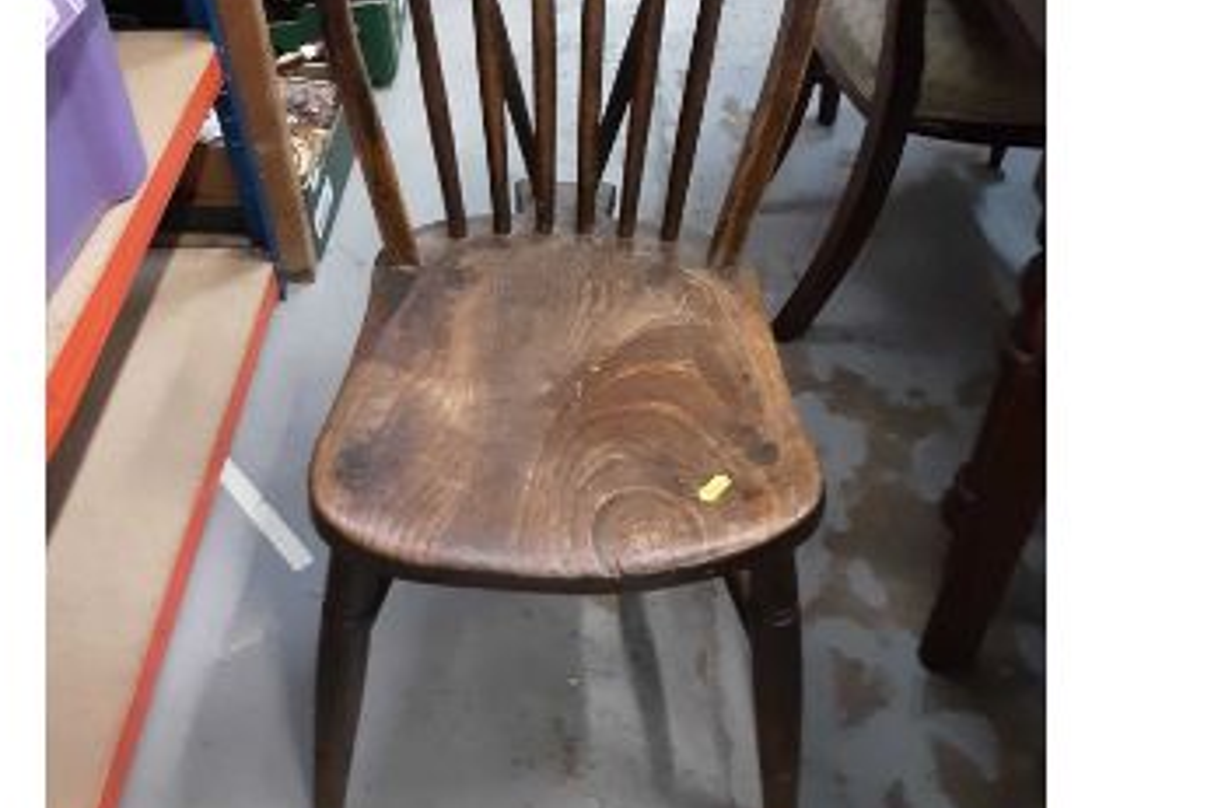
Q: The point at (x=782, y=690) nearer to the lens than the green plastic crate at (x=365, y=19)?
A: Yes.
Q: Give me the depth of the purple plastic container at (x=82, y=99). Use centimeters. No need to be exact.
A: Roughly 123cm from the viewpoint.
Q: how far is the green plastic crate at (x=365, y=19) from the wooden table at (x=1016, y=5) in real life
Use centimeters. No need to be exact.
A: 105cm
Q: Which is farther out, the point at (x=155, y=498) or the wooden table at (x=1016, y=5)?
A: The point at (x=155, y=498) lies farther out.
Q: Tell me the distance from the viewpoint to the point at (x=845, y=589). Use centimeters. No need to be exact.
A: 145cm.
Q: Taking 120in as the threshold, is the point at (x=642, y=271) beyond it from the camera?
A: No.
